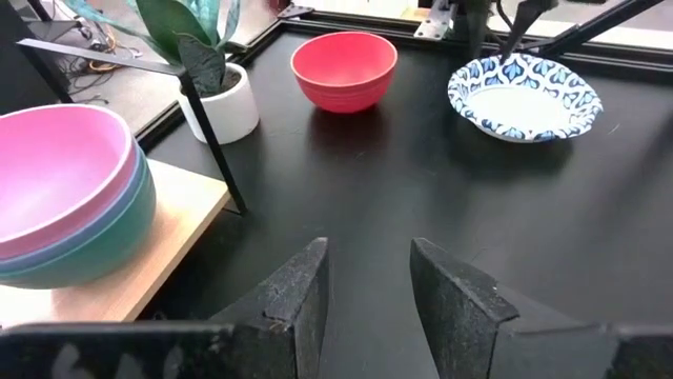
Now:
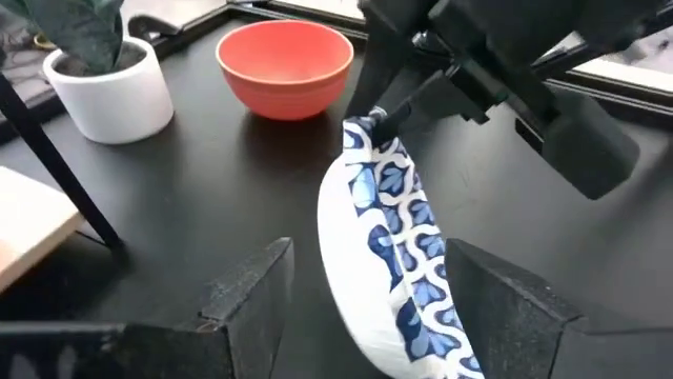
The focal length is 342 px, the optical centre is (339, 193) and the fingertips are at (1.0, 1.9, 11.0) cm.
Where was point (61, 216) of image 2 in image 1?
[217, 195]
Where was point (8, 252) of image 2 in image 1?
[187, 228]
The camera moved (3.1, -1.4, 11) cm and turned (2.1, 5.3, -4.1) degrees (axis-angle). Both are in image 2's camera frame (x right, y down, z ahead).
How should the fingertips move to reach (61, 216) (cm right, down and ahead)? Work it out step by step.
In image 1: (217, 195)
Lens distortion: small
Corrected for the turn = (217, 195) rotated by (-2.1, -5.3, 4.1) degrees = (180, 198)
Parallax in x = 180 − 61 = 119 px
Pixels from centre = 180 − 339 = -159 px
Depth = (focal length × move right − pixels from centre × move ahead) ÷ parallax = (342 × 3.1 − (-159) × 11) ÷ 119 = (1060.2 − (-1749)) ÷ 119 = 2809.2 ÷ 119 = 23.6 cm
Right of the camera ≈ -19.5 cm
Down from the camera ≈ 1.6 cm
From the fingertips = (right, down, depth) − fingertips = (-19.5, 1.6, 23.6) − (1.0, 1.9, 11.0) = (-20.5, -0.3, 12.6) cm
Would the fingertips close on that exact spot? no
